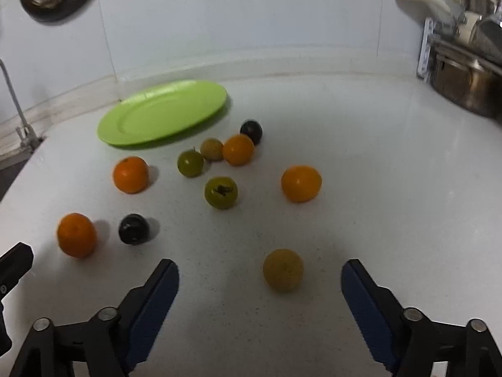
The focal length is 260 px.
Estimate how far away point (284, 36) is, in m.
0.444
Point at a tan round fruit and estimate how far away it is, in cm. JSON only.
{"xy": [282, 266], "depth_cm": 15.8}
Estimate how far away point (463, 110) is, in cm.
39.3
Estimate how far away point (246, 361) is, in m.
0.132
